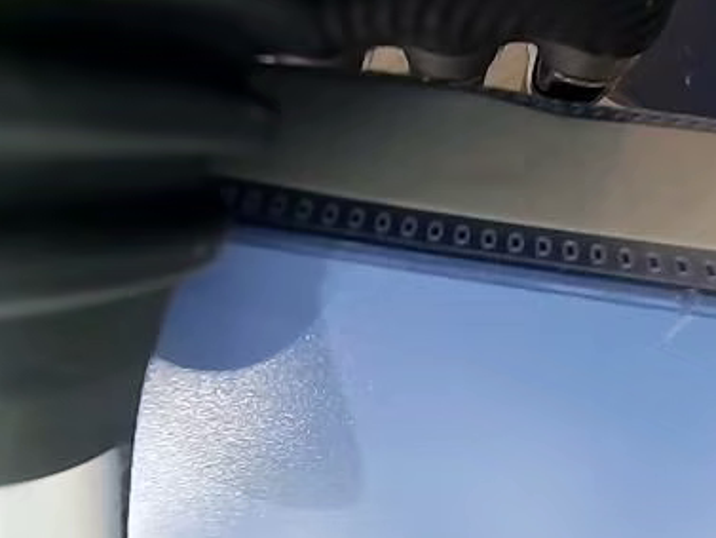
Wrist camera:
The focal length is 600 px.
[INFO] the spot at pixel [498, 468] depth estimate: 4.2 inches
[INFO] farthest of the spot at pixel [661, 485] and the spot at pixel [428, 149]: the spot at pixel [661, 485]
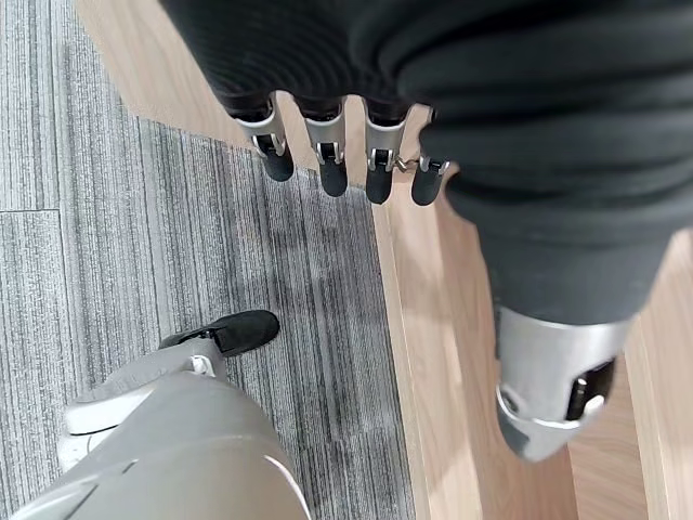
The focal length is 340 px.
[INFO] the spot at pixel [79, 342] depth estimate: 20.0 inches
[INFO] farthest of the spot at pixel [28, 54] and the spot at pixel [158, 416]: the spot at pixel [28, 54]
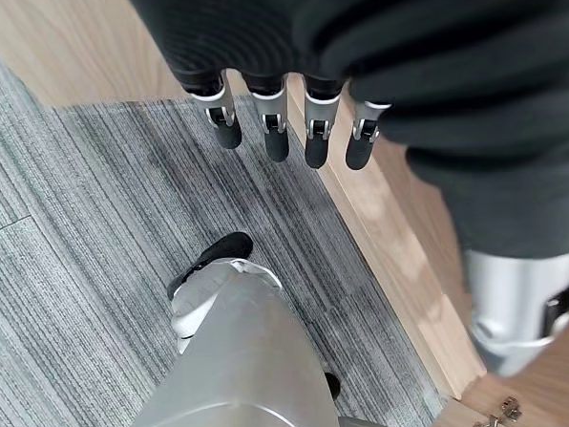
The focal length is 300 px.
[INFO] the spot at pixel [442, 170] depth estimate: 3.1 inches
[INFO] farthest of the spot at pixel [280, 80] and the spot at pixel [450, 143]: the spot at pixel [280, 80]
